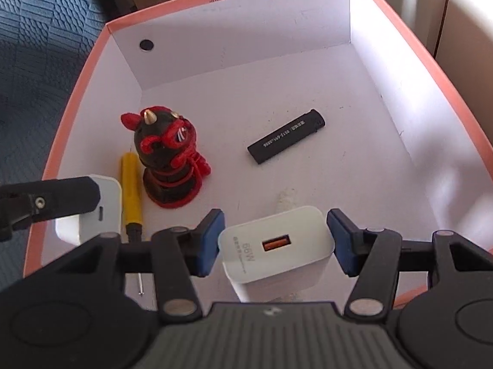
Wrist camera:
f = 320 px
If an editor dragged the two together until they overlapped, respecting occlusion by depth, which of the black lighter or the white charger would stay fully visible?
the white charger
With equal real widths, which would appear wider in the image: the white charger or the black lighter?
the white charger
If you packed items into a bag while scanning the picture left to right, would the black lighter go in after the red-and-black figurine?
yes
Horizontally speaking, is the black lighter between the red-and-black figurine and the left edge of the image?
no
